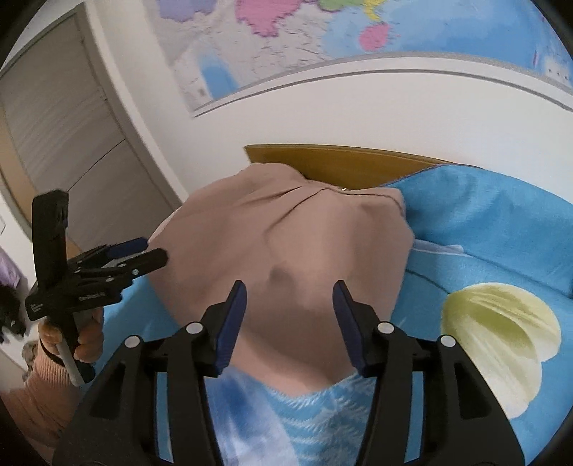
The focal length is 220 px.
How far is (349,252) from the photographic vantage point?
170 millimetres

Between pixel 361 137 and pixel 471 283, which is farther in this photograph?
pixel 361 137

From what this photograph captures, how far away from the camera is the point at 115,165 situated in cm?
91.6

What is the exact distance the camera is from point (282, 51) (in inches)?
9.18

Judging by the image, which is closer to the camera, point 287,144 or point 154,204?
point 287,144

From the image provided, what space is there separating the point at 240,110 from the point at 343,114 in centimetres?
23.6

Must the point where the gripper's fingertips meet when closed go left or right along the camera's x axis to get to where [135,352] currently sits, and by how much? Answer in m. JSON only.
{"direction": "left", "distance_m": 0.054}

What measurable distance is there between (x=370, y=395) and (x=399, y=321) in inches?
2.35

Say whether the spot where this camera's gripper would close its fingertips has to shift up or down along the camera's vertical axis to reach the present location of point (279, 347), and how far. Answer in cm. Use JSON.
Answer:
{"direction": "down", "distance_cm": 3.6}

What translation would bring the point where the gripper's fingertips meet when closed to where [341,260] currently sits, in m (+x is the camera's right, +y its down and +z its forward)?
(0.040, -0.017, 0.037)

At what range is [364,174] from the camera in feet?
0.917

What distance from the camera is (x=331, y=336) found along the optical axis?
13.1 centimetres

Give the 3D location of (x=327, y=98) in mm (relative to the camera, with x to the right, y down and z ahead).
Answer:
(53, -183, 256)

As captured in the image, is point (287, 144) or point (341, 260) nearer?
point (341, 260)

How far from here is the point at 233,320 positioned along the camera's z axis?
0.298 feet

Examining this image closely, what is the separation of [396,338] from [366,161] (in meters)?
0.249

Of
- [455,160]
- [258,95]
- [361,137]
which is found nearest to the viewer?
[455,160]

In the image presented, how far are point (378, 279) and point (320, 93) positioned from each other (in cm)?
24.9

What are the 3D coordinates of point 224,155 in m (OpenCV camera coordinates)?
(-0.178, -0.222, 0.580)

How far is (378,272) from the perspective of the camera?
15.8 centimetres

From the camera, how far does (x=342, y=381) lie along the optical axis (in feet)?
0.422

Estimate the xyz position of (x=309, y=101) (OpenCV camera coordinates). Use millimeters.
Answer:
(31, -191, 280)

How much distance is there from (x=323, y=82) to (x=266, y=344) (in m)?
0.297

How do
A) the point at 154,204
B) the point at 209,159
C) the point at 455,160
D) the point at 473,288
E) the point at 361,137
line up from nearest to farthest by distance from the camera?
the point at 473,288
the point at 455,160
the point at 361,137
the point at 209,159
the point at 154,204

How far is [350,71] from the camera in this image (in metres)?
0.203

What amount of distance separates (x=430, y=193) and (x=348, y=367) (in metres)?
0.196

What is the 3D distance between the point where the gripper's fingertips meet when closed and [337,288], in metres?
0.033
